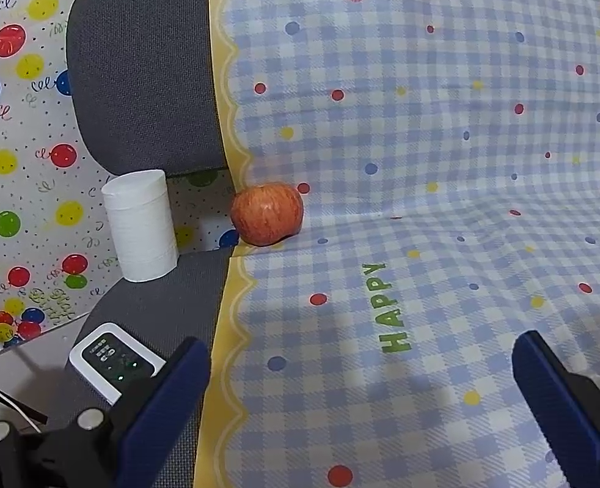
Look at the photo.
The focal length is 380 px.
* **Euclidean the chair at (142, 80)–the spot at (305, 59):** 0.181 meters
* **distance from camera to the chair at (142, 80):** 0.364 meters
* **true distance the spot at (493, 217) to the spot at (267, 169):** 0.278 meters
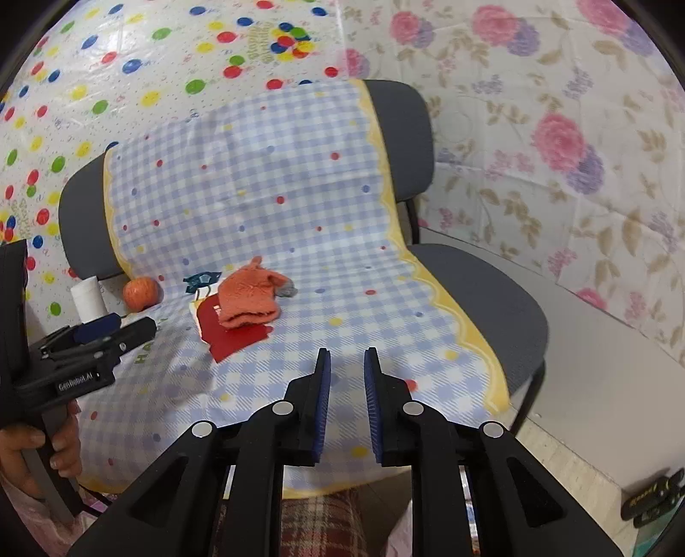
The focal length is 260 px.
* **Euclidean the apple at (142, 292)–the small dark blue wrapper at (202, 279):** 0.140 meters
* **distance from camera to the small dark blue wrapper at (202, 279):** 0.442 meters
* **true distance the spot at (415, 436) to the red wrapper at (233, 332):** 0.280 meters
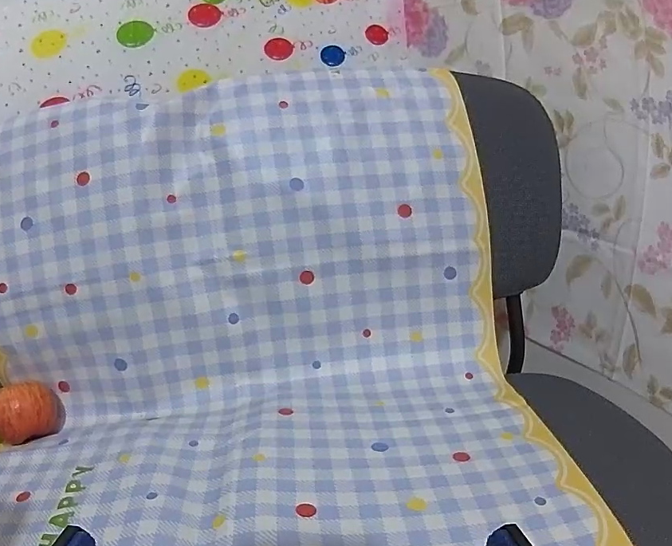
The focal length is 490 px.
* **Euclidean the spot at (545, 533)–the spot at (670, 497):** 0.132 meters
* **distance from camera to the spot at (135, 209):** 0.471 meters
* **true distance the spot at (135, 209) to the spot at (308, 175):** 0.180 meters
